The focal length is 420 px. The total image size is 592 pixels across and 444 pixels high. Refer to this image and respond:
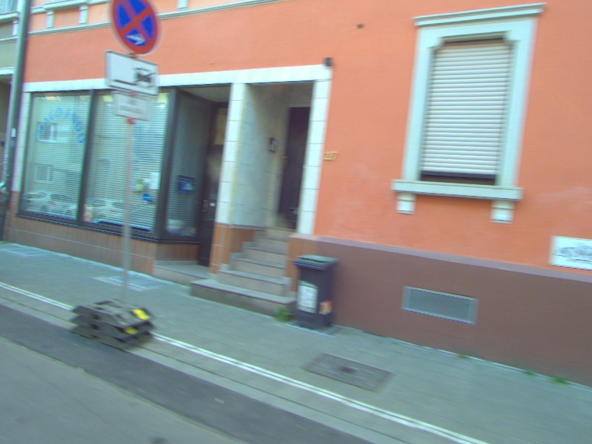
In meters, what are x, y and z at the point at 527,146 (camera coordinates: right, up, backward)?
(2.75, 0.86, -4.79)

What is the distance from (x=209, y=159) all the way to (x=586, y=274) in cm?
665

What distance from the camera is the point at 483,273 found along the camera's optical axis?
485cm

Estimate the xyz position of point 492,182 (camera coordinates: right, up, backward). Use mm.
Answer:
(2480, 481, -5118)

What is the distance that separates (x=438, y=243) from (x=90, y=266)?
6.46 m

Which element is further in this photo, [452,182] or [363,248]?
[363,248]

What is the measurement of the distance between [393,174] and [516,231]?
1.69 meters

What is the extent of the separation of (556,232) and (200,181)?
20.5ft

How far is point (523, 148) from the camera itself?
15.8 feet

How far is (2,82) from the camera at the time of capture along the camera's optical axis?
1124 cm

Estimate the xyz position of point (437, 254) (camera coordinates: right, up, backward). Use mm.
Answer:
(1810, -397, -5213)

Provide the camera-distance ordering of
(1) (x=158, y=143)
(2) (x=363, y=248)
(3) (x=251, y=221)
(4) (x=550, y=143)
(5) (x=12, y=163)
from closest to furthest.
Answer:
(4) (x=550, y=143), (2) (x=363, y=248), (3) (x=251, y=221), (1) (x=158, y=143), (5) (x=12, y=163)

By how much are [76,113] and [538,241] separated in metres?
9.18

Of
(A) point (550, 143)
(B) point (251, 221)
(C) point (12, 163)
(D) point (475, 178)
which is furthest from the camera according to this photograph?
(C) point (12, 163)

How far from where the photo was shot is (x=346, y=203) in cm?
594

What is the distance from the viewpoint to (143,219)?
323 inches

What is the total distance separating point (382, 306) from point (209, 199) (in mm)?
4400

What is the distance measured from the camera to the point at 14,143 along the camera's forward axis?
10.2 m

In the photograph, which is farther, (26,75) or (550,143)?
(26,75)

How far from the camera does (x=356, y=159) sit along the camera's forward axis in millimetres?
5886

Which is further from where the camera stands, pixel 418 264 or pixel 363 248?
pixel 363 248

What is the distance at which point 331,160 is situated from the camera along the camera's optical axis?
6.08 meters

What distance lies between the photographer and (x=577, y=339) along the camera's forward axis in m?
4.31
